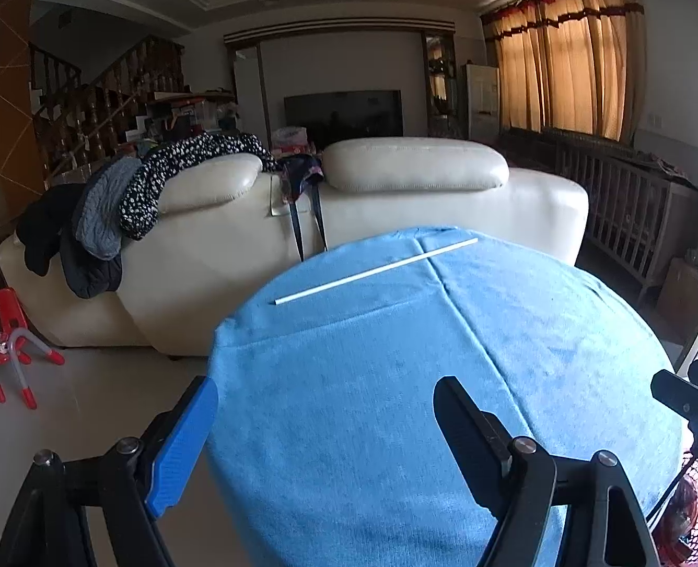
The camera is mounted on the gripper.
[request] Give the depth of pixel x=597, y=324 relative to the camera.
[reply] 493 millimetres
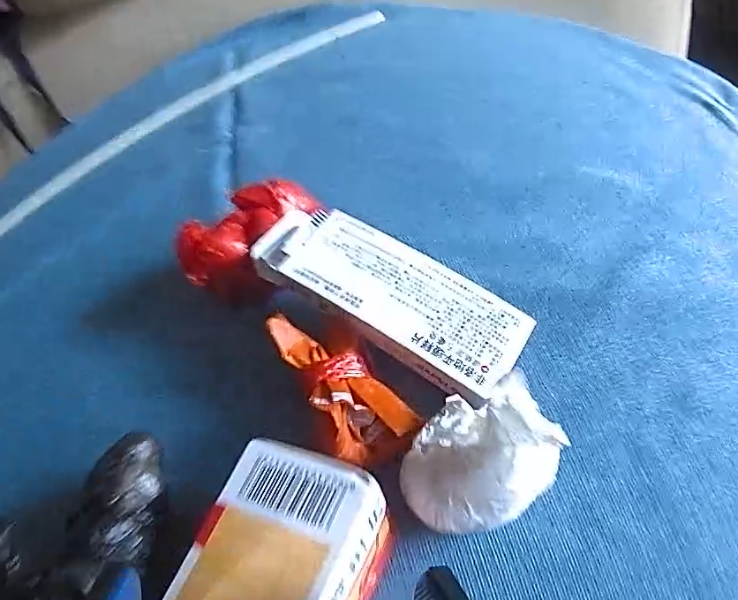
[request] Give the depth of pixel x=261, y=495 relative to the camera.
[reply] 155 millimetres
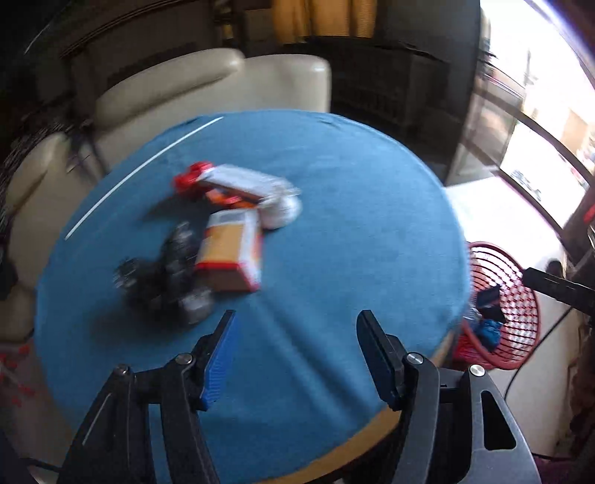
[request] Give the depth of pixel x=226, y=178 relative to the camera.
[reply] 306 millimetres
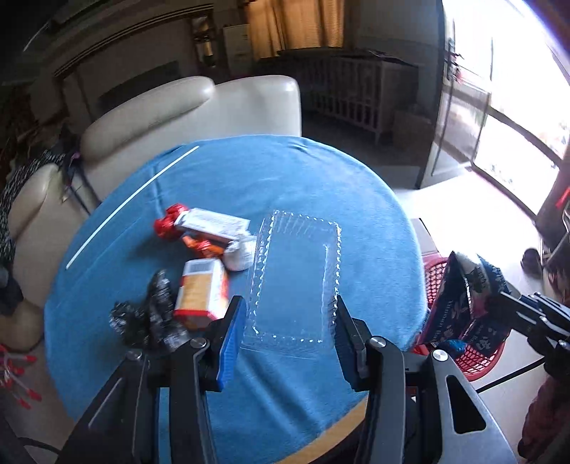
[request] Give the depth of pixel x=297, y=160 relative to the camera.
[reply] 512 millimetres
